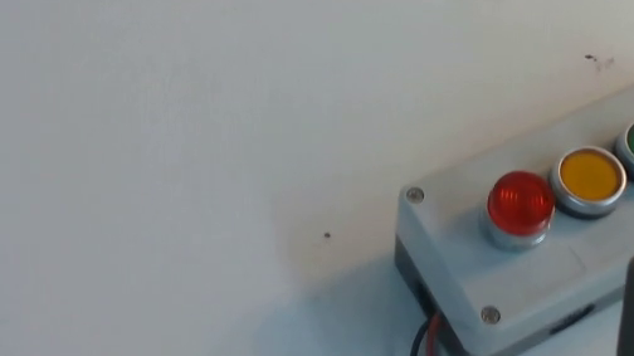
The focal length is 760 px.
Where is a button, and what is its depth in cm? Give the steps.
Position in the image: (588, 178)
Edge pixels: (550, 183), (625, 183)
Size in the image = 625 − 550 = 75 px
Real size ≈ 2.8 cm
Depth = focal length × real size ÷ size in the image = 760 × 2.8 ÷ 75 = 28.4 cm
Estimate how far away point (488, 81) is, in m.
0.431
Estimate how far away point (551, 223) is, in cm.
29.4
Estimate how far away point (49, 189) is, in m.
0.402
